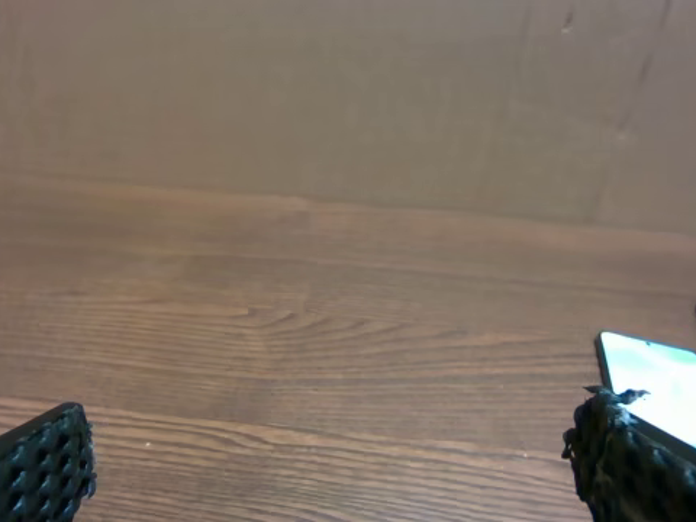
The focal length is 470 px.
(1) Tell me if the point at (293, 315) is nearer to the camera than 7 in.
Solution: no
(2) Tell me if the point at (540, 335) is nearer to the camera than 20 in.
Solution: yes
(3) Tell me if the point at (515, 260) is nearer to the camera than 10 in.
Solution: no
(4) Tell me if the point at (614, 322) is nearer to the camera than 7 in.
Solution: no
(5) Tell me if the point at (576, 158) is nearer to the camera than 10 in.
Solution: no
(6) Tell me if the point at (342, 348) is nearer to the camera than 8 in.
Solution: no
